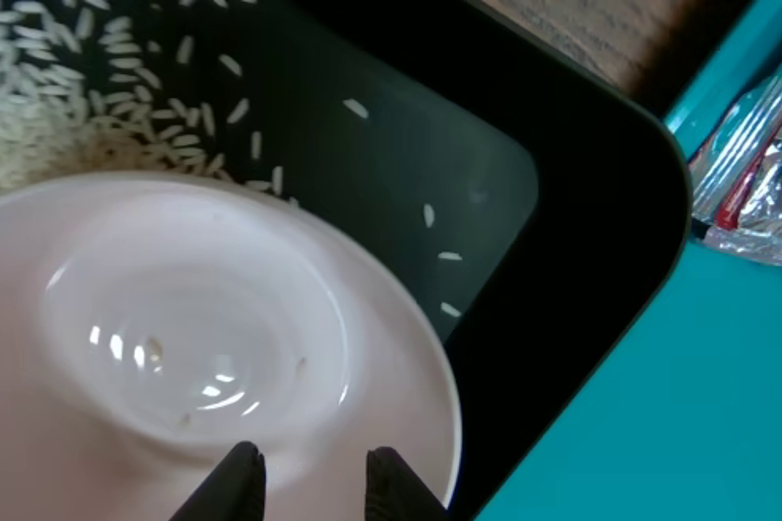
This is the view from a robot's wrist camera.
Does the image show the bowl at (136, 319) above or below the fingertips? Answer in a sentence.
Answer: In the image, the bowl at (136, 319) is above the fingertips.
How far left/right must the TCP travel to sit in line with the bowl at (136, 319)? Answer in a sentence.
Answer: Taken left-right from the claw, the bowl at (136, 319) is located 1.9 in to the left.
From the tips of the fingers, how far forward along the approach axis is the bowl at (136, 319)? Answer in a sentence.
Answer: For the fingertips to be even with the bowl at (136, 319), the arm must advance 2.1 in.
